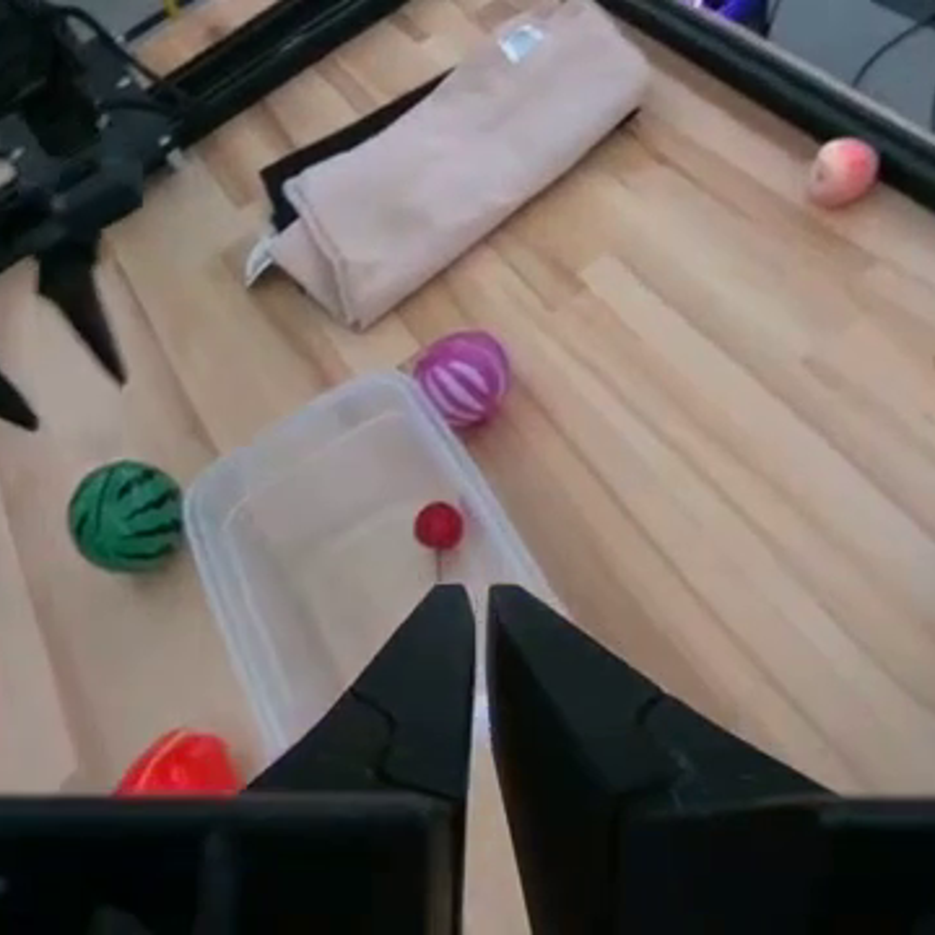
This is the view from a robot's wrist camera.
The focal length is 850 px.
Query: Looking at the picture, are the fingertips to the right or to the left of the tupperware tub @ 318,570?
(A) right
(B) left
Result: (A) right
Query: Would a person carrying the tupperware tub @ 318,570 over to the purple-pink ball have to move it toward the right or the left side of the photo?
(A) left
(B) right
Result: (B) right
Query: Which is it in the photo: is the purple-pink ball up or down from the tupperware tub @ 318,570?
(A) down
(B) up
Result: (B) up
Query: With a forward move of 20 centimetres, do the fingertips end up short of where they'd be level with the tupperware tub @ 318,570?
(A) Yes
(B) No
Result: (A) Yes
